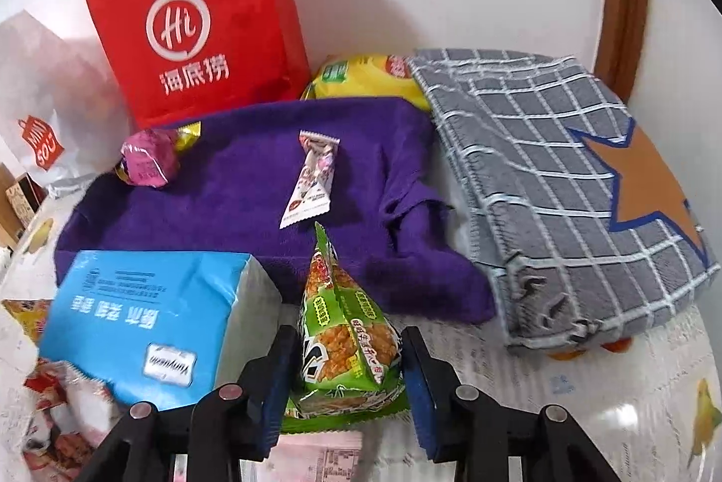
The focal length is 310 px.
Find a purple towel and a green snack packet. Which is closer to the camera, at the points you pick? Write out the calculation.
Purple towel: at (230, 192), depth ≈ 25.8 cm
Green snack packet: at (352, 348), depth ≈ 9.3 cm
Comparison: 9.3 < 25.8
Closer: green snack packet
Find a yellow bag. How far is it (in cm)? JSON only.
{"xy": [368, 75], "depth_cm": 29.7}
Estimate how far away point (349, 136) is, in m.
0.278
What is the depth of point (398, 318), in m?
0.175
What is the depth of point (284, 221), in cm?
20.8
